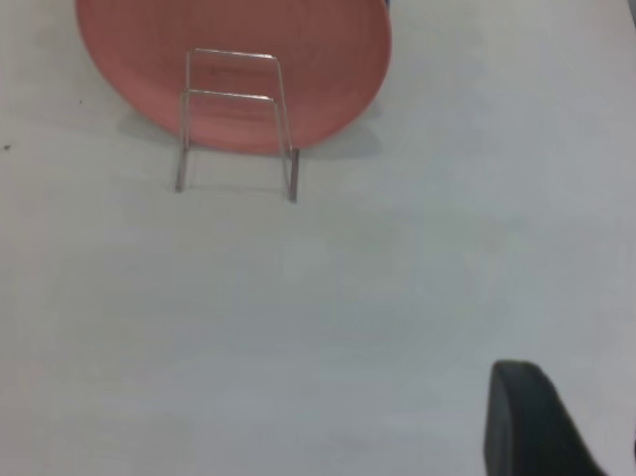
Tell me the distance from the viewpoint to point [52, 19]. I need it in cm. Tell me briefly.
Point [52, 19] lies at roughly 58.7 centimeters from the camera.
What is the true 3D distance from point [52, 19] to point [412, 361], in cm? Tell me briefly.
The Euclidean distance from point [52, 19] to point [412, 361] measures 41.4 centimeters.
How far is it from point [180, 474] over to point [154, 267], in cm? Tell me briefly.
The distance separating point [180, 474] and point [154, 267] is roughly 14.1 centimeters.
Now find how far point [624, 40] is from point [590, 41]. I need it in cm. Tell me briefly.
distance from point [590, 41] to point [624, 40] is roughly 3.2 centimeters
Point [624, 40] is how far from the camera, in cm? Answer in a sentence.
The distance from the camera to point [624, 40] comes out to 62.6 centimeters.
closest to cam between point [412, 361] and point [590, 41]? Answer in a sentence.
Of point [412, 361] and point [590, 41], the camera is closer to point [412, 361].
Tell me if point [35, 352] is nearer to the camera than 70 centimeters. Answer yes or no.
yes
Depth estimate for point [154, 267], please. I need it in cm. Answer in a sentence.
From the viewpoint of this photo, point [154, 267] is 47.3 centimeters away.
